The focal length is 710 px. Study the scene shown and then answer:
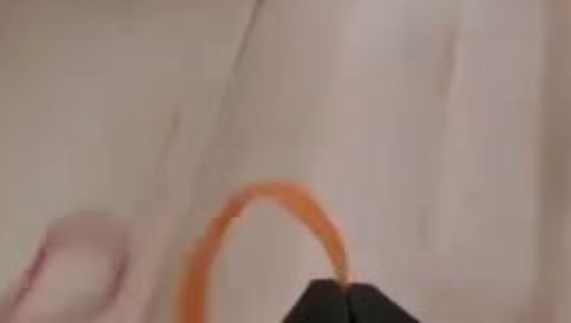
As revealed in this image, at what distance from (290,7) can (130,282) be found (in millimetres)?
151

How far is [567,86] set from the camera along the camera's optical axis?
1.080 feet

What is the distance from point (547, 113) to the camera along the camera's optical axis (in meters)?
0.32

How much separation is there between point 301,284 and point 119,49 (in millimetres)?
124

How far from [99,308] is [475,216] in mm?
146

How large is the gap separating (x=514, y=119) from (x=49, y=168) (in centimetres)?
19.5

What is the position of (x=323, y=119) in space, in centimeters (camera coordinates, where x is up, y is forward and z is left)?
(1.7, 29.3, -1.6)

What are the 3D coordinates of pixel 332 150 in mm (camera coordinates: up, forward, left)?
(4, 284, -19)

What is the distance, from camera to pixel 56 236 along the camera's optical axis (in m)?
0.24

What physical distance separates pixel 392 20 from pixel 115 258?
0.17m

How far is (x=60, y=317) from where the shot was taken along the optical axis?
0.23m

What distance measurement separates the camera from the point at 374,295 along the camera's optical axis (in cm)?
10.0

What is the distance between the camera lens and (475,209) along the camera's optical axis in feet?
0.92

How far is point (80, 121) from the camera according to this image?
0.27 m

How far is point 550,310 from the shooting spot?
26.0 cm

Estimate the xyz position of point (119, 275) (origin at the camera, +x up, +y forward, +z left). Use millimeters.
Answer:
(-39, 239, 56)

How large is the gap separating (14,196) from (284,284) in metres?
0.10

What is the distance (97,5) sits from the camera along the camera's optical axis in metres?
0.31
